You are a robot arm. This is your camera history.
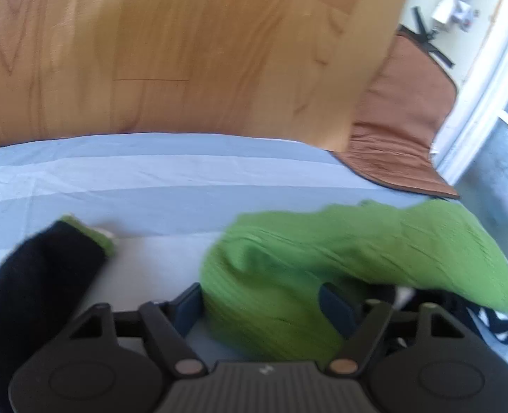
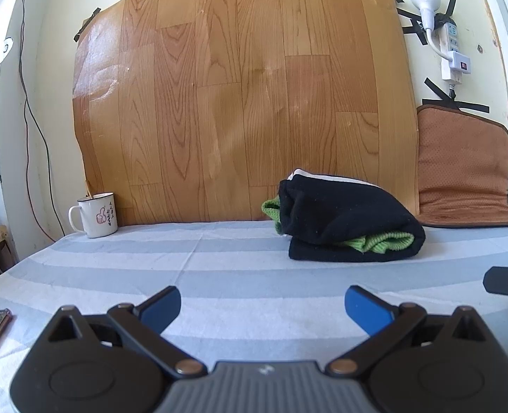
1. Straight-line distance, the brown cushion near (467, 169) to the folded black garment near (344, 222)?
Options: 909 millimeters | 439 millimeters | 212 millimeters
439 millimeters
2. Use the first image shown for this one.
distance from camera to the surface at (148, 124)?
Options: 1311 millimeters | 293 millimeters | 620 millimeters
293 millimeters
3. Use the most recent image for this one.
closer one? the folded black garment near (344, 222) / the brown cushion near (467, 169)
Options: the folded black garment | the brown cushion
the folded black garment
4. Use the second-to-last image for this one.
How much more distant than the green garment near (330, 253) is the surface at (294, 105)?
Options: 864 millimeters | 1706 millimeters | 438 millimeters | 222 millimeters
222 millimeters
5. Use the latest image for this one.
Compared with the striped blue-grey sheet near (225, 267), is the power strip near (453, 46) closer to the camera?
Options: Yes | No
No
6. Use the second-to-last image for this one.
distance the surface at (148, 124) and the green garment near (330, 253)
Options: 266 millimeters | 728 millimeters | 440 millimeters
266 millimeters
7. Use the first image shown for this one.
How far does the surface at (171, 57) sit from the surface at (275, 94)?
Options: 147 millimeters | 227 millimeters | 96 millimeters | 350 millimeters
147 millimeters
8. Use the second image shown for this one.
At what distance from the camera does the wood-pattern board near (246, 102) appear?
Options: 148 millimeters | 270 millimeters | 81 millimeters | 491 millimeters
491 millimeters
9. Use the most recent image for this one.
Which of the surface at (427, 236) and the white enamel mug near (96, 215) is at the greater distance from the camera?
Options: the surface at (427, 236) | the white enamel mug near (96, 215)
the white enamel mug near (96, 215)
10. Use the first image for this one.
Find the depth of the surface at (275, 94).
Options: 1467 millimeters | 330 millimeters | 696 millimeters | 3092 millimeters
330 millimeters
